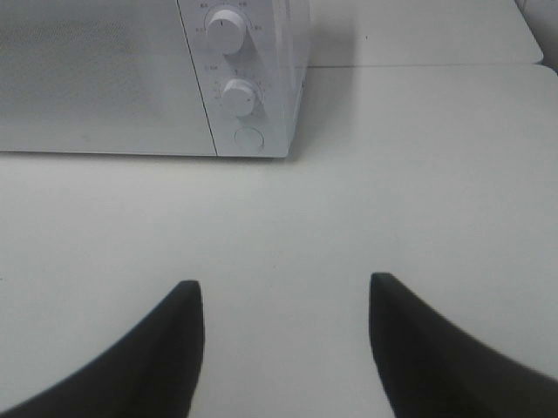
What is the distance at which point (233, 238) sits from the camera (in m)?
0.480

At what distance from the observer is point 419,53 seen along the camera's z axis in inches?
28.95

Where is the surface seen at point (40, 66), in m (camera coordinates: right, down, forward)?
(-0.265, -0.141, 0.489)

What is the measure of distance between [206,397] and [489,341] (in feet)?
0.799

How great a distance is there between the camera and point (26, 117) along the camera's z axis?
54.9 centimetres

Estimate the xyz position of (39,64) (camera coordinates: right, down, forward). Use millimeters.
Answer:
(-265, -143, 487)

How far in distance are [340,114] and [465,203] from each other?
0.222 metres

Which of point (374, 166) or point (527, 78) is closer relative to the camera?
point (374, 166)

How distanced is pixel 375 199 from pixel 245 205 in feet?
0.498

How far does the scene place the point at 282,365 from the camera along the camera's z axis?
0.375 meters

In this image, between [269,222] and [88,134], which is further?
[88,134]

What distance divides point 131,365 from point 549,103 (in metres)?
0.686

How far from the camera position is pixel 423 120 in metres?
0.605

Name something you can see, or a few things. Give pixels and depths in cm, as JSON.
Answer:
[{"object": "microwave", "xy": [130, 78], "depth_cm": 48.8}]

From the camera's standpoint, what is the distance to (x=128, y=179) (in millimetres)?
563

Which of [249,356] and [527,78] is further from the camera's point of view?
[527,78]

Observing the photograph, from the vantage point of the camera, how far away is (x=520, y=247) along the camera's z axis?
442 millimetres

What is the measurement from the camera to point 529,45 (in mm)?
725
